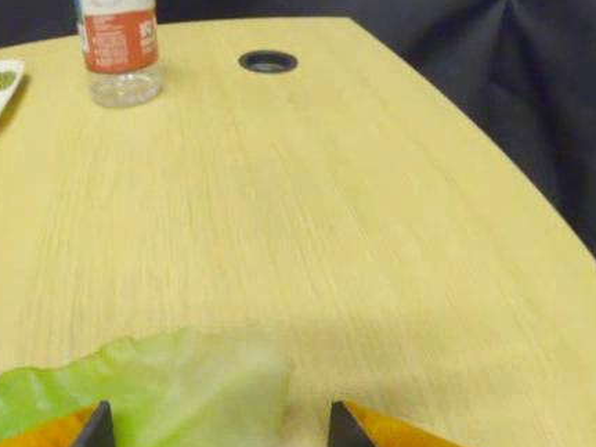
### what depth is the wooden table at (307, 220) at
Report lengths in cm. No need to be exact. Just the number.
26

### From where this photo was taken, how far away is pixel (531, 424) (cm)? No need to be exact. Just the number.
17

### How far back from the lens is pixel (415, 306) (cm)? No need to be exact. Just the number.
22

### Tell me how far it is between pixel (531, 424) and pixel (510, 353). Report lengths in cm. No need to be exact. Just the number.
4

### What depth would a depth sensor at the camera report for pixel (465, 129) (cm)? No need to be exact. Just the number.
35

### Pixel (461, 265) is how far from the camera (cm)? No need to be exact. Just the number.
24

